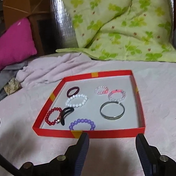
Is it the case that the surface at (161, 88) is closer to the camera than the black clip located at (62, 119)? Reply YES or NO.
NO
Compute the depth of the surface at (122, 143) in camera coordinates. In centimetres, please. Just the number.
21.4
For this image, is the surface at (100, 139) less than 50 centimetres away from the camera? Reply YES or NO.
YES
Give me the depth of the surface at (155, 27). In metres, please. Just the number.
0.658
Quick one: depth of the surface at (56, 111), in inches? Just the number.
13.7
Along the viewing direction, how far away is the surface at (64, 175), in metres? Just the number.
0.064
